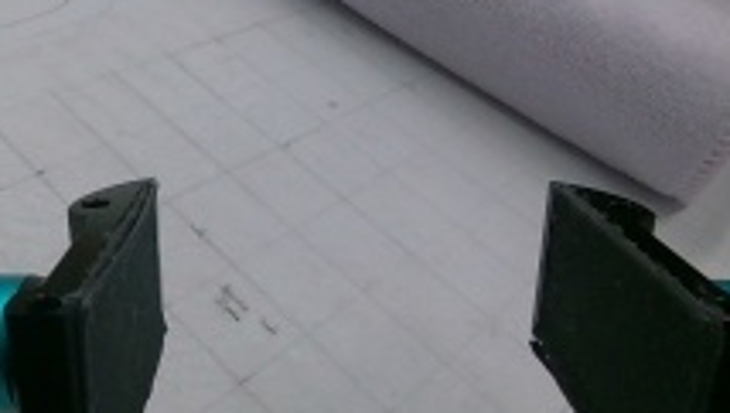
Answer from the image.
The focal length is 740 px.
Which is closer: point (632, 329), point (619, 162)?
point (632, 329)
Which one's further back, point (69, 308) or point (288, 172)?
point (288, 172)
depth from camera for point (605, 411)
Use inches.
3.6 inches
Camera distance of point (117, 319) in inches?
3.1 inches
